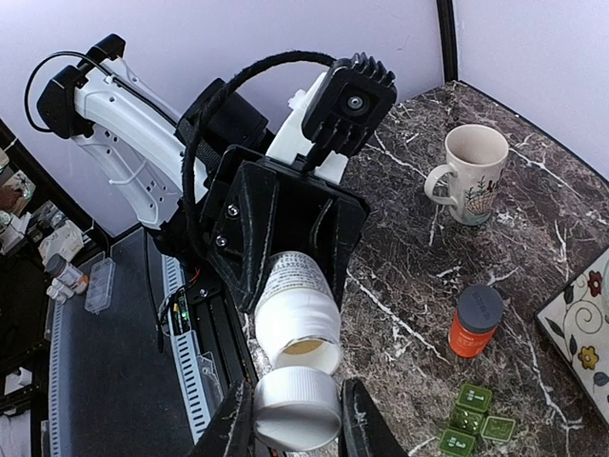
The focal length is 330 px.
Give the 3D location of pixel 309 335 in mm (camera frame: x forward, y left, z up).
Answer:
(104, -5, -35)

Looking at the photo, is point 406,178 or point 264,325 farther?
point 406,178

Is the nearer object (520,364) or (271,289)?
(271,289)

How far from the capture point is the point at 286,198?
188mm

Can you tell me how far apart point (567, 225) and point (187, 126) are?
56.1 centimetres

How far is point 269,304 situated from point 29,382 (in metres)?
0.82

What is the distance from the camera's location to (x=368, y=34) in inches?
25.05

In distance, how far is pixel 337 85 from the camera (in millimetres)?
149

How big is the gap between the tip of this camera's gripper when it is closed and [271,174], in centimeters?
11.6

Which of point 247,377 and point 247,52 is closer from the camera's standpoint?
point 247,377

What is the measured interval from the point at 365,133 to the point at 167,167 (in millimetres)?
217

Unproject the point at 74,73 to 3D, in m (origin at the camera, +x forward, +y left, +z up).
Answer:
(0.253, 0.224, 0.158)

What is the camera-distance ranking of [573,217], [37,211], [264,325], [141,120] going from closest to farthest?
1. [264,325]
2. [141,120]
3. [573,217]
4. [37,211]

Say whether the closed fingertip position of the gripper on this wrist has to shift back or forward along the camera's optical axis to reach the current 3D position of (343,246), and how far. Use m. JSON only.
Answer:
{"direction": "forward", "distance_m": 0.074}

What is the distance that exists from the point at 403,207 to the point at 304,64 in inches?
14.55

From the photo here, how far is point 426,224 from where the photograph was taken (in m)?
0.50

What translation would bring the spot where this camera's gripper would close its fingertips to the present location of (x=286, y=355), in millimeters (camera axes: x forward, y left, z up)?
(13, 3, 8)

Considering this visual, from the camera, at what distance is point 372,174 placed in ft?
1.99

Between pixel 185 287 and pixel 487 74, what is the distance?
827mm

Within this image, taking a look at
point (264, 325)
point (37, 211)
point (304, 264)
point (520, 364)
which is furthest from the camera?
point (37, 211)

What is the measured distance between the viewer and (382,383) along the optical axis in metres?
0.38

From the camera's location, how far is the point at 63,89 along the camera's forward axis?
0.25 m

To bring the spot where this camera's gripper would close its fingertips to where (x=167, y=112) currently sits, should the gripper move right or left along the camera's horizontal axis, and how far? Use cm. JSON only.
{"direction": "left", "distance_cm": 13.0}

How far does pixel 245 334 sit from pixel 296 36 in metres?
0.57

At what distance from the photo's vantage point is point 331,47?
63.3 cm

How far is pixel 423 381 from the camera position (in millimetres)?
361

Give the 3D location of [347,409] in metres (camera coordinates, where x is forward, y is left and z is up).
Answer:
(0.078, -0.014, -0.049)
